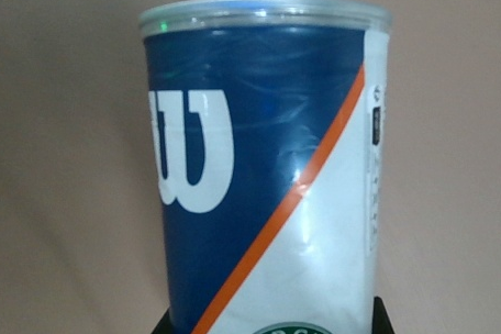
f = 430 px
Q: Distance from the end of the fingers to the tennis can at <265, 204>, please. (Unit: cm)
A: It's 7.9 cm.
